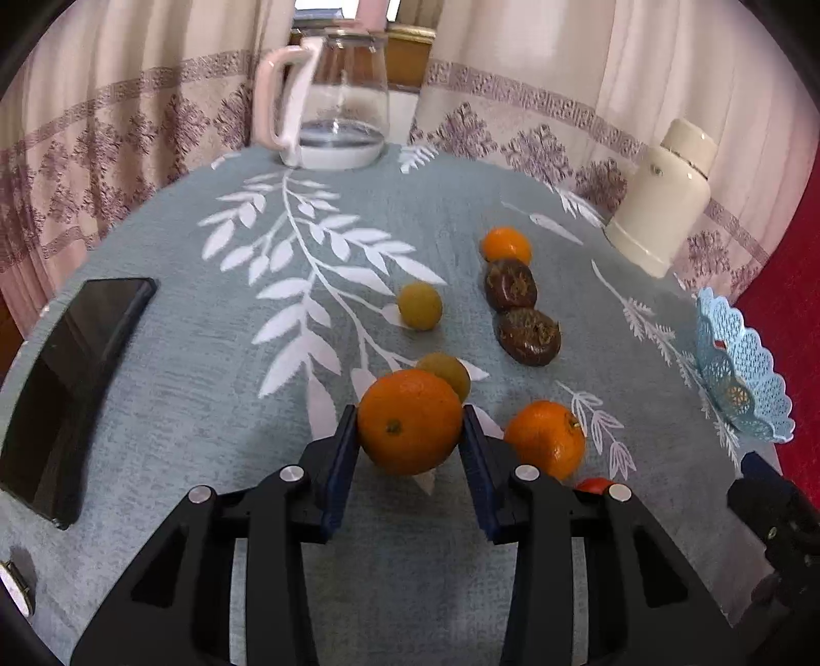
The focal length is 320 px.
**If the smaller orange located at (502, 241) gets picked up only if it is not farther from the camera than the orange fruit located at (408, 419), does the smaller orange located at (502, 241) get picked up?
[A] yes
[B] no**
B

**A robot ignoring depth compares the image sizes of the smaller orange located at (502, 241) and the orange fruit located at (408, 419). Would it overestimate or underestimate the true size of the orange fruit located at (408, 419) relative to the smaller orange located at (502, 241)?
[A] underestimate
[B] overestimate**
B

